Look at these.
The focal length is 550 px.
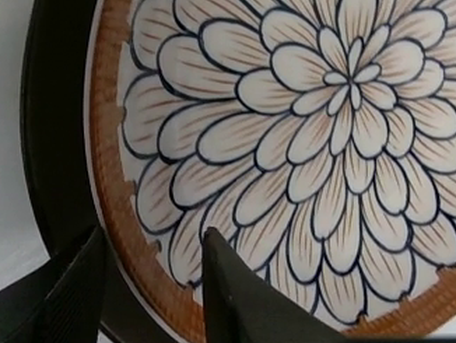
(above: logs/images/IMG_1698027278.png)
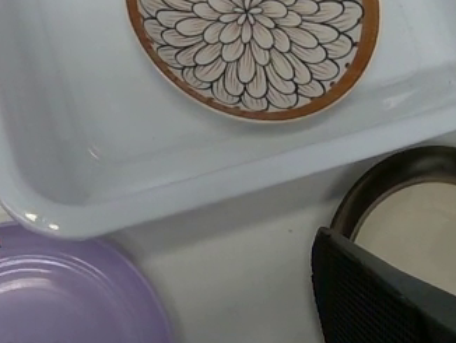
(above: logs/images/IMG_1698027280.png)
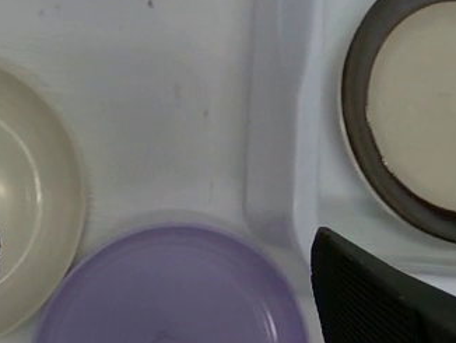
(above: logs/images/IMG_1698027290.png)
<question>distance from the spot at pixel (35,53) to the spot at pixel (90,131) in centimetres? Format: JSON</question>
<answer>{"value_cm": 6.8}</answer>
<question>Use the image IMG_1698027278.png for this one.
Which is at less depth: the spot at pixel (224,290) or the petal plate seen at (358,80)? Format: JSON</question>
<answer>{"value": "spot at pixel (224,290)"}</answer>
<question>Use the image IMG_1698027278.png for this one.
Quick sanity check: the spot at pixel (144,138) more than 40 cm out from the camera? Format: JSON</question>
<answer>{"value": false}</answer>
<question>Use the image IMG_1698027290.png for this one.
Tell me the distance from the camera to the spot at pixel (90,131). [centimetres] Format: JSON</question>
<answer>{"value_cm": 39.2}</answer>
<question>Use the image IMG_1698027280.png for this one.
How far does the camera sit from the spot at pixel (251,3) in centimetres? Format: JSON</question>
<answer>{"value_cm": 45.3}</answer>
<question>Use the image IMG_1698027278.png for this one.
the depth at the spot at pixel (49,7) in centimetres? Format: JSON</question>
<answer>{"value_cm": 12.4}</answer>
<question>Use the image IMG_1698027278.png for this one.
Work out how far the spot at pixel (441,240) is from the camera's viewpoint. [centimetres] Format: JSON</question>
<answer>{"value_cm": 23.0}</answer>
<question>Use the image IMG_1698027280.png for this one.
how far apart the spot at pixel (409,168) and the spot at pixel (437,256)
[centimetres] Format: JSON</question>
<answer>{"value_cm": 7.7}</answer>
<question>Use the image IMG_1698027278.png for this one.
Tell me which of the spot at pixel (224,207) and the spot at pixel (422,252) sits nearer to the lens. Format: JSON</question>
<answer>{"value": "spot at pixel (224,207)"}</answer>
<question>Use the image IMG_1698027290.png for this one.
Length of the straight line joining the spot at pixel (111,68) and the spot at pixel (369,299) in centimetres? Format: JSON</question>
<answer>{"value_cm": 33.1}</answer>
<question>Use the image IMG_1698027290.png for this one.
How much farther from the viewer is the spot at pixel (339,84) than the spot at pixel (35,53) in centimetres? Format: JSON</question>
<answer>{"value_cm": 7.6}</answer>
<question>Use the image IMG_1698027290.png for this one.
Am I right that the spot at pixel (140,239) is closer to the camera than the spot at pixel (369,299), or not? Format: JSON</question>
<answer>{"value": false}</answer>
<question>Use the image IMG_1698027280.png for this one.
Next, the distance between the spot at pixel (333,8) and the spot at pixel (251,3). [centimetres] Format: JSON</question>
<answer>{"value_cm": 7.0}</answer>
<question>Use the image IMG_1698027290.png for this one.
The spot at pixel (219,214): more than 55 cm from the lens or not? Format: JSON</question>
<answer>{"value": false}</answer>
